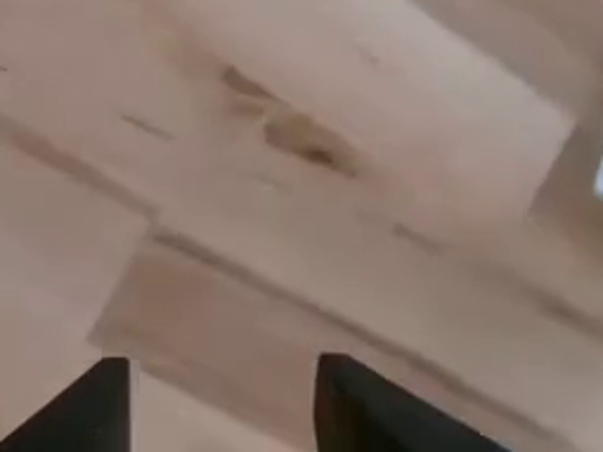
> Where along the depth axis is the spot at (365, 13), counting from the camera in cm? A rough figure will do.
roughly 23 cm
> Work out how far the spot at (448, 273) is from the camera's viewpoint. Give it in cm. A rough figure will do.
roughly 25 cm
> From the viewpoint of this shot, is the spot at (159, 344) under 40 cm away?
yes
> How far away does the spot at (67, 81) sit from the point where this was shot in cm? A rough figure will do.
roughly 20 cm
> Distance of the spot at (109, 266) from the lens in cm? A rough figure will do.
roughly 21 cm
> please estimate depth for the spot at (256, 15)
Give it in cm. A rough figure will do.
roughly 22 cm
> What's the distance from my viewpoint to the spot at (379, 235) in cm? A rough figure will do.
roughly 24 cm
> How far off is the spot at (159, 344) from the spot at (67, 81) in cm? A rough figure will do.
roughly 8 cm
